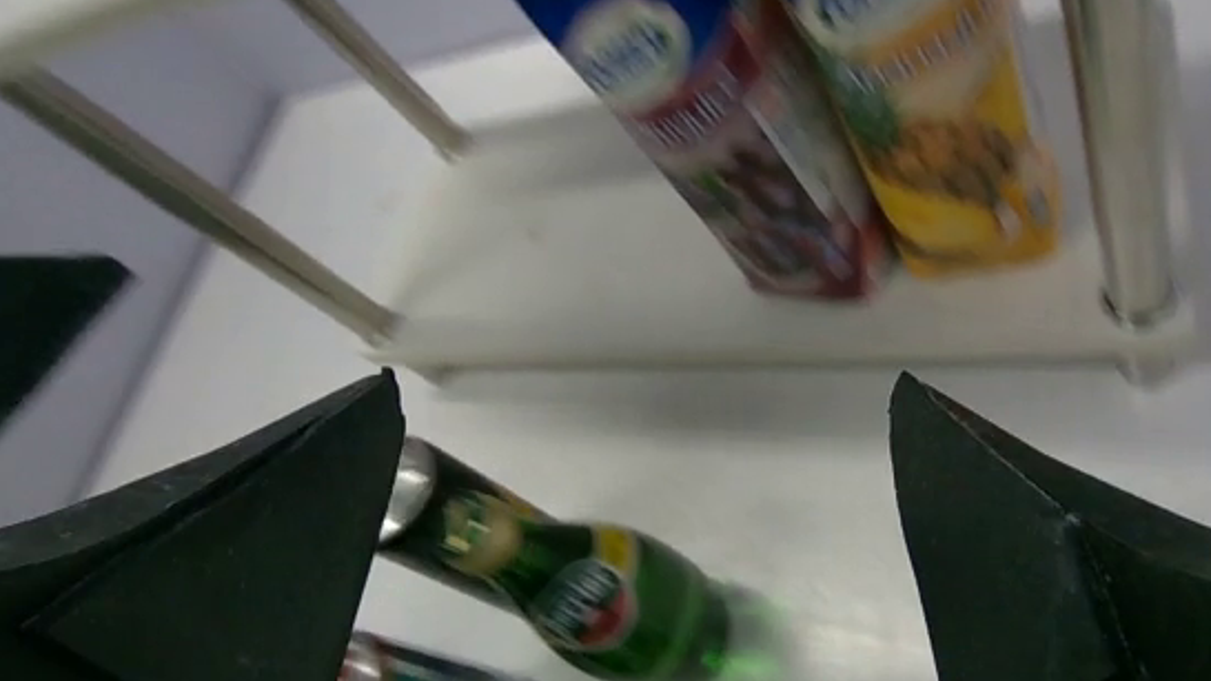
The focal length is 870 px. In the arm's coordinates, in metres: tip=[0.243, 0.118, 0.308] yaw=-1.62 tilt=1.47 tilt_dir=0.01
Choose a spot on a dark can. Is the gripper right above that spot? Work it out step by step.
Dark can: at (429, 478)
Spot straight below the gripper: (995, 674)
Gap right in the image ~ -0.209 m
Gap up in the image ~ 0.078 m
Image right, in the arm's axes = (cos(yaw), sin(yaw)) = (cos(-1.62), sin(-1.62)) = (-0.049, -0.999)
Image up, in the arm's axes = (-sin(yaw), cos(yaw)) = (0.999, -0.049)
Move = gap right * image right + gap up * image up = -0.209 * (-0.049, -0.999) + 0.078 * (0.999, -0.049) = (0.088, 0.205) m
Goal = tip + move = (0.243, 0.118) + (0.088, 0.205) = (0.331, 0.323) m
Length of the move = sqrt(0.088**2 + 0.205**2) = 0.223 m
Lined up (within 0.02 m)? 0.223 >= 0.02, so no
